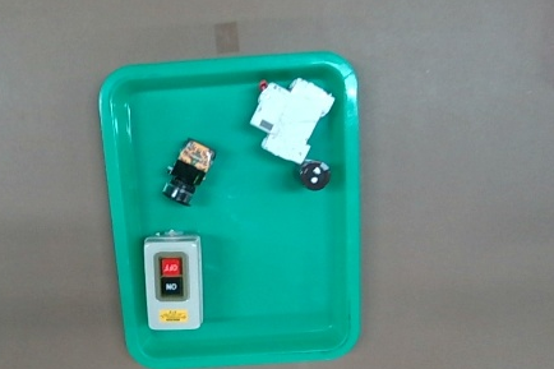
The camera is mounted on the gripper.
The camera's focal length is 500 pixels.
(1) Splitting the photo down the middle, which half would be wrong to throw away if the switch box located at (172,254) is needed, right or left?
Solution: left
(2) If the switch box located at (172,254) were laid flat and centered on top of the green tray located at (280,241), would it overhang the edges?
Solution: no
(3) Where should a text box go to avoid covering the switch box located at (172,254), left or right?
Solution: right
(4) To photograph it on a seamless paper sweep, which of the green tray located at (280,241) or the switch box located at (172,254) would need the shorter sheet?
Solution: the switch box
